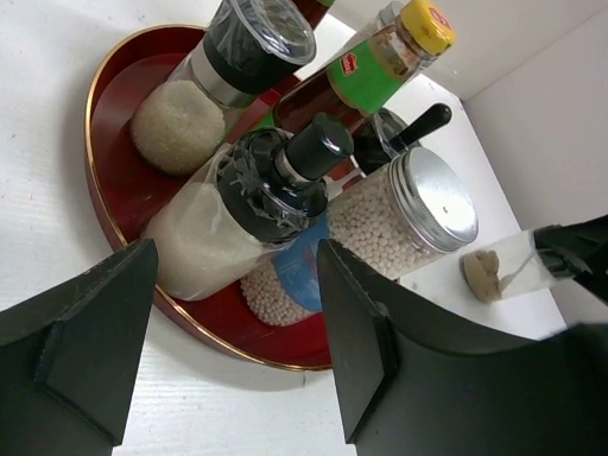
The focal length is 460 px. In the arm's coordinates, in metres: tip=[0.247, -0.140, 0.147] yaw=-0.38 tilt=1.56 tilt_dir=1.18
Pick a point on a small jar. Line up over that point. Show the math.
Small jar: pixel (407, 215)
Spot straight below the gripper: (75, 364)
Offset right in the picture ≈ 0.101 m
Offset up in the picture ≈ 0.055 m
Picture right, in the arm's axes = (cos(yaw), sin(yaw)) = (cos(-0.38), sin(-0.38)) = (0.929, -0.371)
Picture up, in the arm's axes = (-sin(yaw), cos(yaw)) = (0.371, 0.929)
Move = offset right × picture right + offset up × picture up = 0.101 × (0.929, -0.371) + 0.055 × (0.371, 0.929) = (0.114, 0.014) m
Goal = tip + move = (0.247, -0.140) + (0.114, 0.014) = (0.361, -0.126) m
Length of the move = √(0.114² + 0.014²) = 0.115 m
Lined up to begin with (within 0.02 m)? 0.115 ≥ 0.02, so no
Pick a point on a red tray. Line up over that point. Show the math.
Red tray: pixel (128, 190)
Spot straight below the gripper: (75, 364)
Offset right in the picture ≈ 0.006 m
Offset up in the picture ≈ 0.114 m
Picture right, in the arm's axes = (cos(yaw), sin(yaw)) = (cos(-0.38), sin(-0.38)) = (0.929, -0.371)
Picture up, in the arm's axes = (-sin(yaw), cos(yaw)) = (0.371, 0.929)
Move = offset right × picture right + offset up × picture up = 0.006 × (0.929, -0.371) + 0.114 × (0.371, 0.929) = (0.048, 0.104) m
Goal = tip + move = (0.247, -0.140) + (0.048, 0.104) = (0.295, -0.036) m
Length of the move = √(0.048² + 0.104²) = 0.115 m
Lined up to begin with (within 0.02 m)? 0.115 ≥ 0.02, so no
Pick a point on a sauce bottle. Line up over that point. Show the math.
Sauce bottle: pixel (355, 84)
Spot straight below the gripper: (75, 364)
Offset right in the picture ≈ 0.075 m
Offset up in the picture ≈ 0.134 m
Picture right, in the arm's axes = (cos(yaw), sin(yaw)) = (cos(-0.38), sin(-0.38)) = (0.929, -0.371)
Picture up, in the arm's axes = (-sin(yaw), cos(yaw)) = (0.371, 0.929)
Move = offset right × picture right + offset up × picture up = 0.075 × (0.929, -0.371) + 0.134 × (0.371, 0.929) = (0.119, 0.097) m
Goal = tip + move = (0.247, -0.140) + (0.119, 0.097) = (0.366, -0.043) m
Length of the move = √(0.119² + 0.097²) = 0.154 m
Lined up to begin with (within 0.02 m)? 0.154 ≥ 0.02, so no
